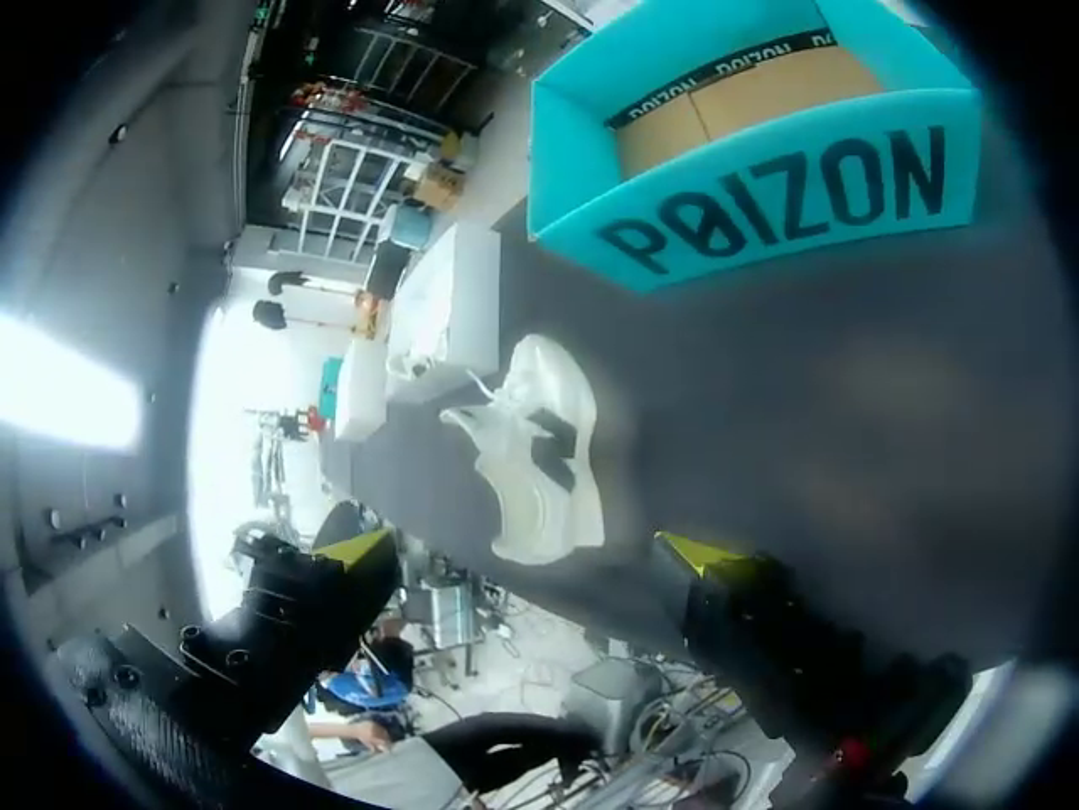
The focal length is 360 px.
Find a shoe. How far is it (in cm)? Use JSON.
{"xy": [530, 434], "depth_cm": 39.0}
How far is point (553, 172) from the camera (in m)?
0.313
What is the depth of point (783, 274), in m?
0.246
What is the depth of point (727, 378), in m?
0.294
